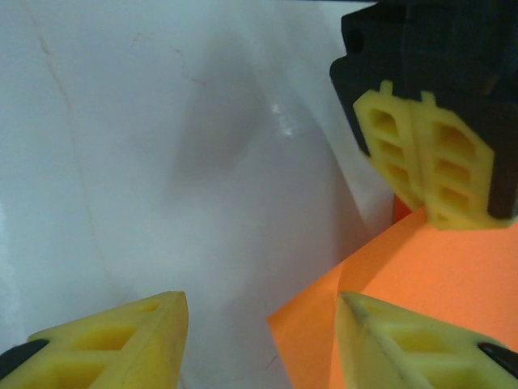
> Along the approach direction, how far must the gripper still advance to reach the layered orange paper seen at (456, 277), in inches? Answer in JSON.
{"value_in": 1.7}
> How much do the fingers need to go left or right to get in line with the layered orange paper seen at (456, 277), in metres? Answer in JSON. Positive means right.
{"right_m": 0.088}
